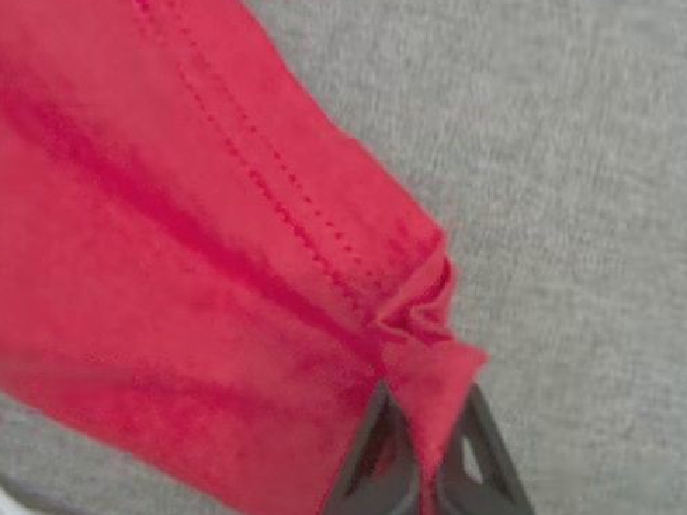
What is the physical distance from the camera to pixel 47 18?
137 mm

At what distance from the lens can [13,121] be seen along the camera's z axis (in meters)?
0.14

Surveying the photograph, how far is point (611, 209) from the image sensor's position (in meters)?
0.13

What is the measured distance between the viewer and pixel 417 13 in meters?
0.14

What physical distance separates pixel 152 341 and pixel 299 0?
0.07m

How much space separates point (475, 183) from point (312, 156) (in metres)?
0.03

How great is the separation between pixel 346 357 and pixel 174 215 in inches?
1.66

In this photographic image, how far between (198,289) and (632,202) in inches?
3.40

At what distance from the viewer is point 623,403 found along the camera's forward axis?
0.13 meters

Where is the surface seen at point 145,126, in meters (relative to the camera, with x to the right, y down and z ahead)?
(-0.037, -0.024, 0.134)

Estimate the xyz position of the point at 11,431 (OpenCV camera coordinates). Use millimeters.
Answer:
(-68, 36, 143)

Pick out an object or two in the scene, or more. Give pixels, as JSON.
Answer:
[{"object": "red hem", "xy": [430, 343]}]

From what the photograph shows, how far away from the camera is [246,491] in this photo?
0.437ft

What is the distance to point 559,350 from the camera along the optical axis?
0.435 ft

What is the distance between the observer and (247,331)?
0.13 m
